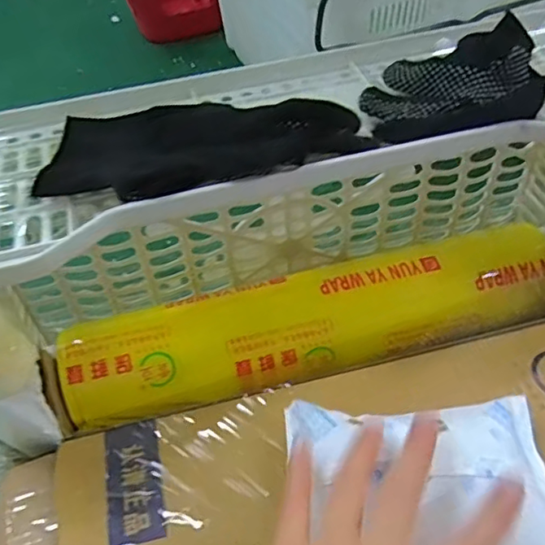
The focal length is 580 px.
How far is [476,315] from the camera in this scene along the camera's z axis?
0.481m

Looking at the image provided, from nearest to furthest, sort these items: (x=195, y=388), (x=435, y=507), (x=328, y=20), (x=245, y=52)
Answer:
(x=435, y=507) → (x=195, y=388) → (x=328, y=20) → (x=245, y=52)

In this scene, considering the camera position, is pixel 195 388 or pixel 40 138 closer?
pixel 40 138

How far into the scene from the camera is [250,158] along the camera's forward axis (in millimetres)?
327

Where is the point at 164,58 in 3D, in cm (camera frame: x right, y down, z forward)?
(-26.6, -53.0, 142.6)

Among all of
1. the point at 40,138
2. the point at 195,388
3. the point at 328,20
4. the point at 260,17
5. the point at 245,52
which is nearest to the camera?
the point at 40,138

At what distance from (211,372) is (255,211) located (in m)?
0.143

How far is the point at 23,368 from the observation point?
0.342 metres

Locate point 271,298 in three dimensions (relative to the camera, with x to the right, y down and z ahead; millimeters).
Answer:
(-1, 22, 470)

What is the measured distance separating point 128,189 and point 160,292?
20.5 centimetres

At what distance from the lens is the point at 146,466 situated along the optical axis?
38.4 centimetres

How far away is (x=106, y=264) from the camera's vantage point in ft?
1.633

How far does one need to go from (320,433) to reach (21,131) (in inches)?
11.63

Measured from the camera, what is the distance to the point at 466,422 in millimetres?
342

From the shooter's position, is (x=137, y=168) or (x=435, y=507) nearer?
(x=435, y=507)

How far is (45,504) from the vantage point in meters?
0.372

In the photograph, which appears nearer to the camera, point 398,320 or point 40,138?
point 40,138

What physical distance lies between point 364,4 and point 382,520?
2.326 feet

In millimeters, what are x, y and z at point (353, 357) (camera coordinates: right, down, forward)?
(67, 70, 476)

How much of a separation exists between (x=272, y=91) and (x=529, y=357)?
275 millimetres

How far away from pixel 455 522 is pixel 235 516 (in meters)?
0.134

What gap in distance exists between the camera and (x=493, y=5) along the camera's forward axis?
882 mm

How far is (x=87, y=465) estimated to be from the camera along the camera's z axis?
387 mm
